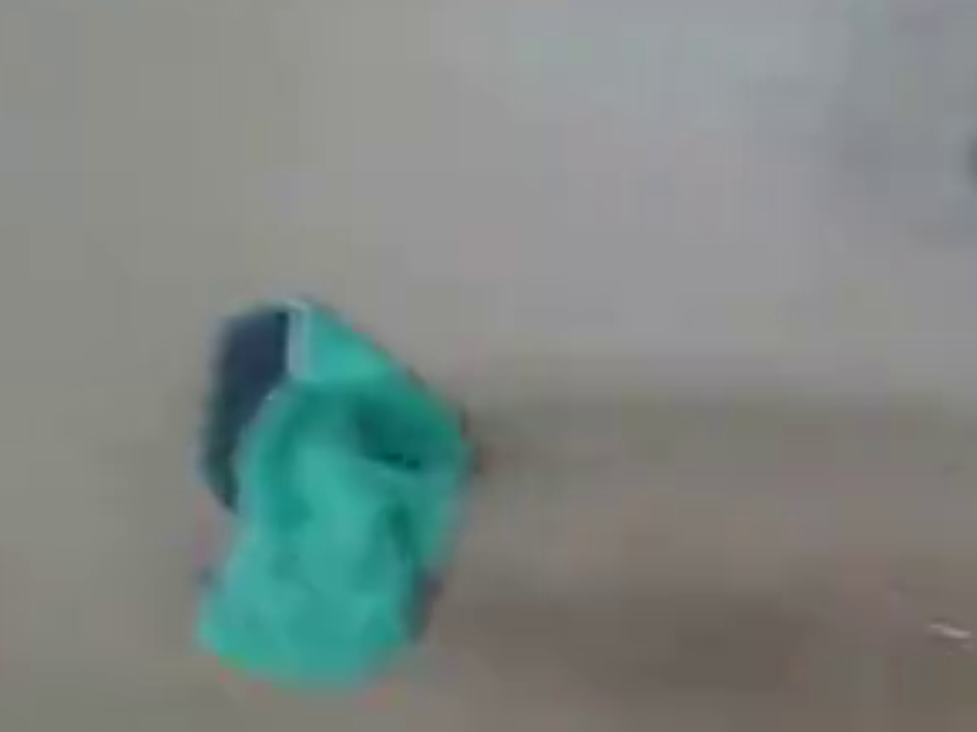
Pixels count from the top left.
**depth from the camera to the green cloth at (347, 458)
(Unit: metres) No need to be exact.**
0.46 m.

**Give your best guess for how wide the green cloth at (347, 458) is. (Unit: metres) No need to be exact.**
0.08 m.

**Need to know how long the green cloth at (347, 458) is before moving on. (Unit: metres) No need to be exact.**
0.12 m.

